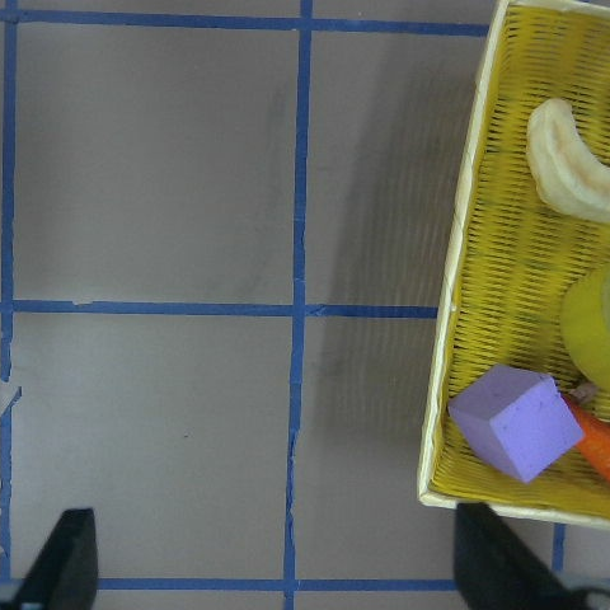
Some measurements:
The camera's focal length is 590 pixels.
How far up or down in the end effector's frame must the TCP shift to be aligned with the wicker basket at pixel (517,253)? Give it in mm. 70 mm up
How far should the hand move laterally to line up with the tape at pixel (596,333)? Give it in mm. 265 mm right
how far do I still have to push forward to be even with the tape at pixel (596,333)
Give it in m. About 0.283 m
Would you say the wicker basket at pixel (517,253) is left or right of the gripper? Right
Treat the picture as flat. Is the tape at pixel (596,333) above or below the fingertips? Above
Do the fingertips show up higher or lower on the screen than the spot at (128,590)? Higher
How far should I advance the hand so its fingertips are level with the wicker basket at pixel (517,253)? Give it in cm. About 34.6 cm
